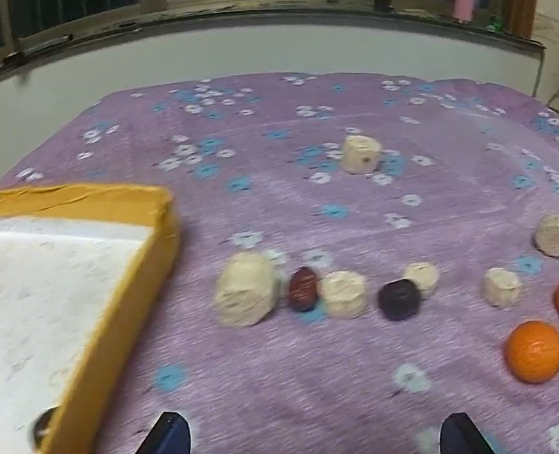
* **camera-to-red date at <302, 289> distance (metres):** 0.213
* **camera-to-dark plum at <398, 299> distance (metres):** 0.201
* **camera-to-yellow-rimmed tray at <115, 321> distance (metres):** 0.171
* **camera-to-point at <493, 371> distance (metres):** 0.173
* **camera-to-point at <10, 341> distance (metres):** 0.198
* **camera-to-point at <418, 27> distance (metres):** 1.139
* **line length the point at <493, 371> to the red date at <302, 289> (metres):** 0.113
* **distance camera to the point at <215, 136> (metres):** 0.447
